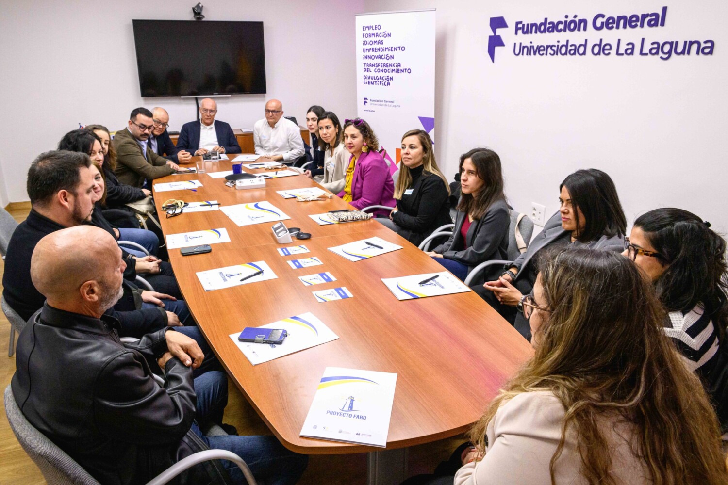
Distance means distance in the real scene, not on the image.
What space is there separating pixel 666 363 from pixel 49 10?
24.0ft

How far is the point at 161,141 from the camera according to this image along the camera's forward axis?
5.60 m

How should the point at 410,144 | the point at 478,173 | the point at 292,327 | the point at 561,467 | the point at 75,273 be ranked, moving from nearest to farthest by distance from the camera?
the point at 561,467 → the point at 75,273 → the point at 292,327 → the point at 478,173 → the point at 410,144

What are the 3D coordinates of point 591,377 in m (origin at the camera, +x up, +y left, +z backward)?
(-0.28, -0.47, -1.02)

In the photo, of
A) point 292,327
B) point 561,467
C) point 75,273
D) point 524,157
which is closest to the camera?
point 561,467

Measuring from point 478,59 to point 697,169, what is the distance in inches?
96.6

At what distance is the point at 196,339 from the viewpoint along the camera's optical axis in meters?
2.36

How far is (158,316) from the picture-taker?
2225 millimetres

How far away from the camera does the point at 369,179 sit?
13.4 ft

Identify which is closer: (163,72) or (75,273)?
(75,273)

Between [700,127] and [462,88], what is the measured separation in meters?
2.56

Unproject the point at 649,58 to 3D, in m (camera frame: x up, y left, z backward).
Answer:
(1.19, -1.84, -3.20)

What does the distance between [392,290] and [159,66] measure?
5.71m

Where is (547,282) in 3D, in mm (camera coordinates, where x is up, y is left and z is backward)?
(-93, -423, -1144)

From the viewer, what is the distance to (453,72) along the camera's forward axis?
17.3ft

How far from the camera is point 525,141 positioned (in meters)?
4.33

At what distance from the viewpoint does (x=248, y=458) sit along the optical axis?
5.25ft

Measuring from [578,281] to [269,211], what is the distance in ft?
8.80

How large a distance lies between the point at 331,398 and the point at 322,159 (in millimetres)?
4518

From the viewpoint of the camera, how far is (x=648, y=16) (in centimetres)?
316

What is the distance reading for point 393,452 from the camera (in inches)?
65.1

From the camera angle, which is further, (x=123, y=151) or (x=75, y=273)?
(x=123, y=151)

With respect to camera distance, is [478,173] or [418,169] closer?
[478,173]
